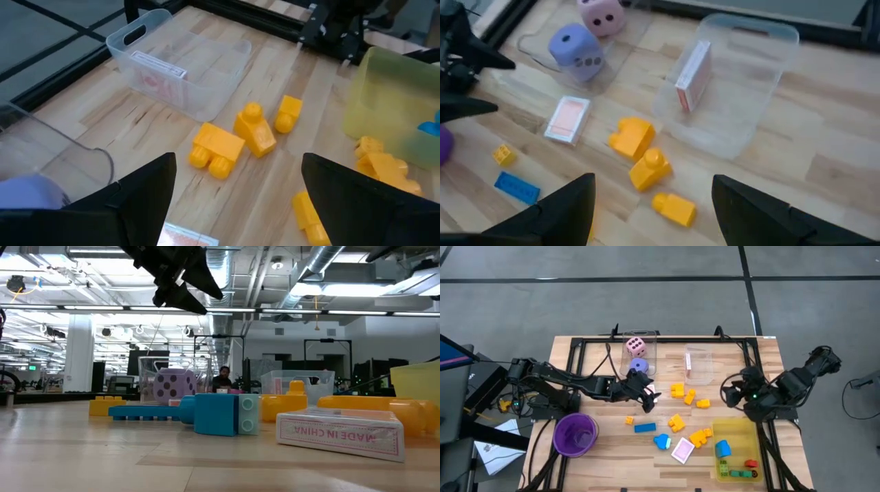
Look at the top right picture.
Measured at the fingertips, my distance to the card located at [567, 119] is 0.40 m.
